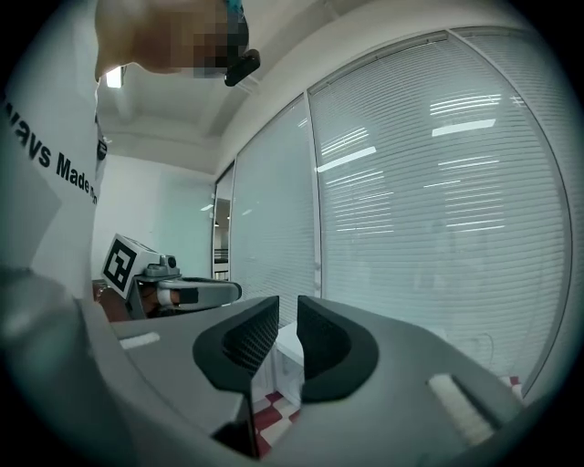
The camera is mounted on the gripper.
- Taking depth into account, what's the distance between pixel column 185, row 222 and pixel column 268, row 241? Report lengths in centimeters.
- 208.2cm.
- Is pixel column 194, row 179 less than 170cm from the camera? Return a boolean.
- False
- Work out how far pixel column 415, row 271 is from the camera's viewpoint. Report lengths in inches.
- 15.3in.
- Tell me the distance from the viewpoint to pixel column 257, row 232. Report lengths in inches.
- 44.8in.
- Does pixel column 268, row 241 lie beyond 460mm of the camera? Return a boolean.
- True
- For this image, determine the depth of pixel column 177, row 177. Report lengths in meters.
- 2.027m.
